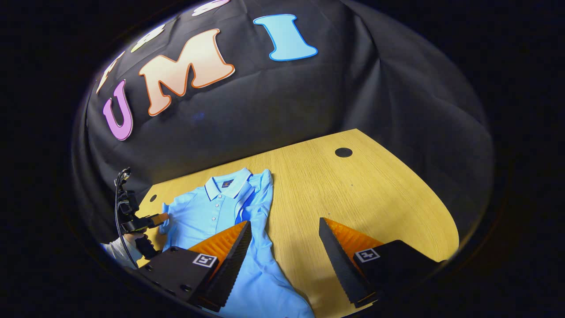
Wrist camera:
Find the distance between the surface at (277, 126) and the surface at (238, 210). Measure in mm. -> 334 mm or so.
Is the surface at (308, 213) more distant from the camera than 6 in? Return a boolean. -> True
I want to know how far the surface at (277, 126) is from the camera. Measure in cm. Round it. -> Estimated at 47 cm.
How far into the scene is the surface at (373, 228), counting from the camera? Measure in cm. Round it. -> Approximately 19 cm.
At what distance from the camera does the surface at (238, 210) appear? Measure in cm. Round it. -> It's about 27 cm away.
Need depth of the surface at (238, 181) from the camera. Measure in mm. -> 397 mm or so.
